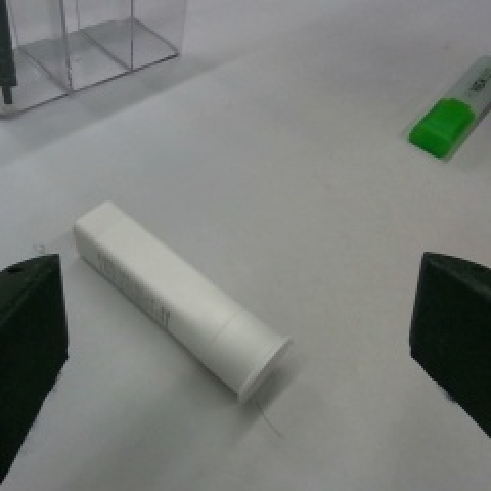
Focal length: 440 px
Question: To reach where the translucent green cap at column 438, row 131 sits, must the white tube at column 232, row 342 move closer to the camera or farther from the camera?
A) closer
B) farther
Answer: B)

Question: In the camera image, is the translucent green cap at column 438, row 131 up or down from the white tube?
A) down
B) up
Answer: B)

Question: Would a finger opening of 3.5 cm be wide enough for the white tube?
A) No
B) Yes
Answer: B)

